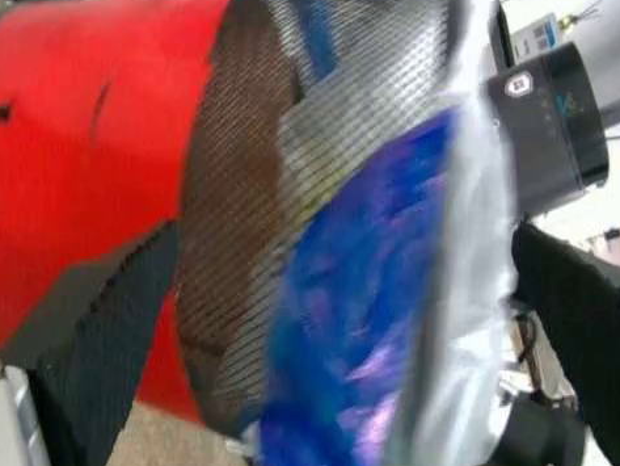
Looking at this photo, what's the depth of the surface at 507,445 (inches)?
12.1
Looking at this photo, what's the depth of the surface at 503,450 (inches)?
12.2
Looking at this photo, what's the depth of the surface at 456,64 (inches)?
6.5
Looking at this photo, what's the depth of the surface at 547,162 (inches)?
27.0
